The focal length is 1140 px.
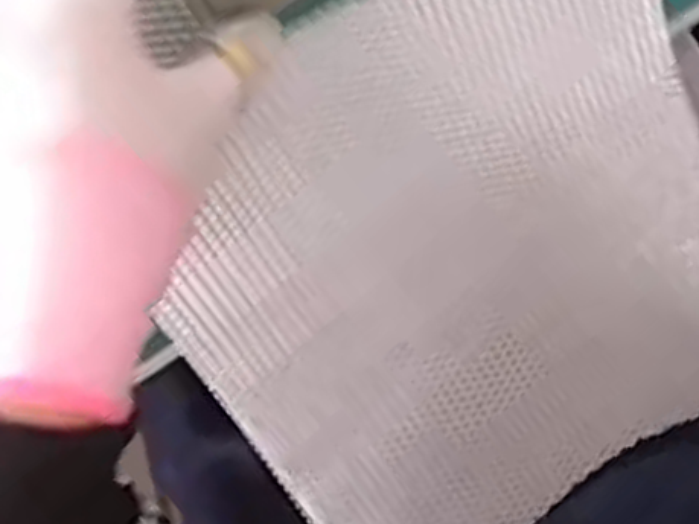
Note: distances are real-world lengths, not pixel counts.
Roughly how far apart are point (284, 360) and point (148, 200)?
0.20 meters

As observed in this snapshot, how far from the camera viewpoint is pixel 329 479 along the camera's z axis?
1.792 ft

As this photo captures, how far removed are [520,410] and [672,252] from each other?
110 mm

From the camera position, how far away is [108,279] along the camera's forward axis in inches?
12.98

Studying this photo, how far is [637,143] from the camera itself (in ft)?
1.74

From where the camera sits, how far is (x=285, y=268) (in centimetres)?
52.1

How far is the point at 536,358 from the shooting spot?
1.826ft

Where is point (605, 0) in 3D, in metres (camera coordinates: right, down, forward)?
(0.112, -0.114, 0.485)

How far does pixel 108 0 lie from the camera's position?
336 millimetres

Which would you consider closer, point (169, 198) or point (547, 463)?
point (169, 198)

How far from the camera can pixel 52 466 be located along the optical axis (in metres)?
0.35

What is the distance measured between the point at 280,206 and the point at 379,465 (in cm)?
13.6

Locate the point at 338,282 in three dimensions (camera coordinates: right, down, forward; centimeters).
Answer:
(-0.4, 0.9, 53.0)

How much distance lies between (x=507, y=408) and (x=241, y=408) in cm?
13.3

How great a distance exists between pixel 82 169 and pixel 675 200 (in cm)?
32.2

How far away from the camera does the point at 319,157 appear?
0.51 meters

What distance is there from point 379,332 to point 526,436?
0.09m

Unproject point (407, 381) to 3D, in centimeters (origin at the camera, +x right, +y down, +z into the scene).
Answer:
(2.8, 5.7, 54.8)

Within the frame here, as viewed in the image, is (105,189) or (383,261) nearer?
(105,189)

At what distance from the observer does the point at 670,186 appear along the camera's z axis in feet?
1.79
